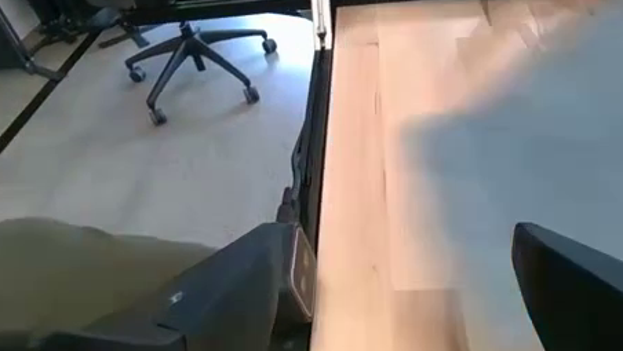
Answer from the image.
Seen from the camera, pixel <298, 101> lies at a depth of 2.0 m.
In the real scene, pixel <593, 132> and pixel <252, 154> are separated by 1.5 m, point to point.
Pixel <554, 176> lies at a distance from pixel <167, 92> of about 2.1 m.
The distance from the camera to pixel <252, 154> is 1.8 m.
